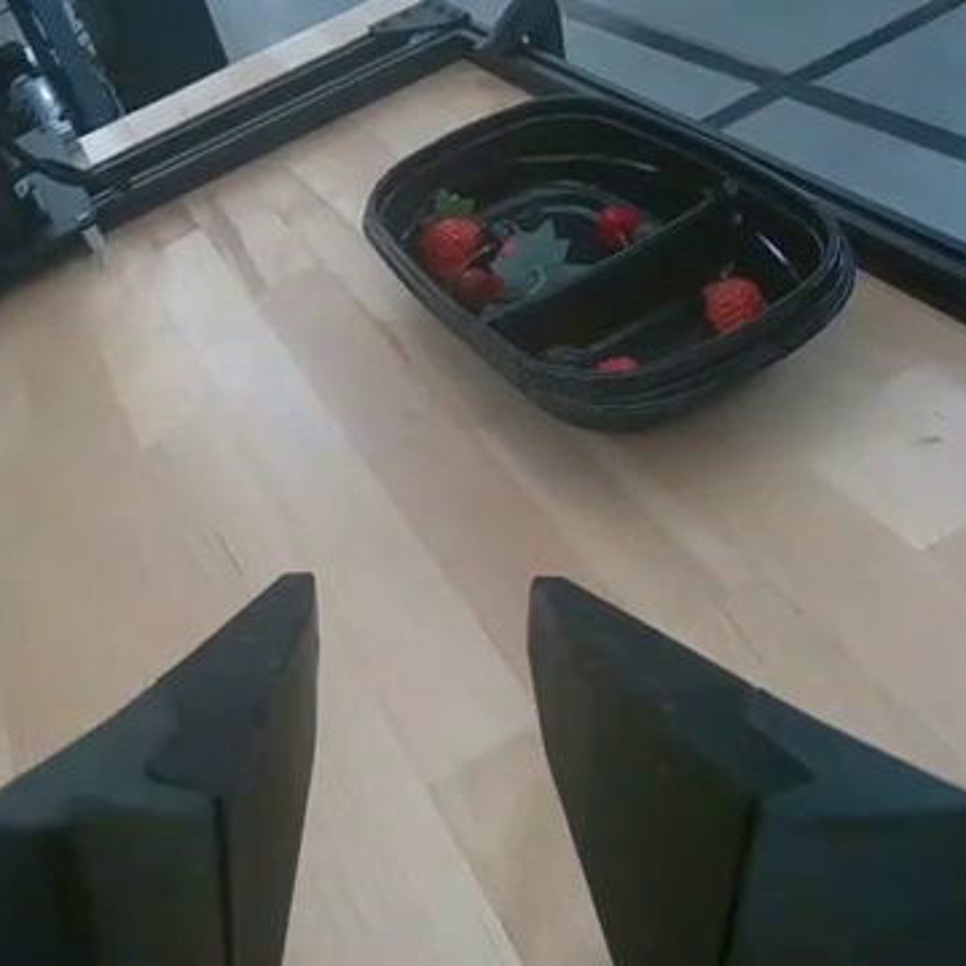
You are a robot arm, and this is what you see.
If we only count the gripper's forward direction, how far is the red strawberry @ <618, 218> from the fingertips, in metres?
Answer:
0.36 m
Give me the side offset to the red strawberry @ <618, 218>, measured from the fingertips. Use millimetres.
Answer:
right by 121 mm
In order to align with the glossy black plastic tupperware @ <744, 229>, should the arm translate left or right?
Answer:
right
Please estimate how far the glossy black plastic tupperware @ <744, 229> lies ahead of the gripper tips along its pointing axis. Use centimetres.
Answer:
32 cm
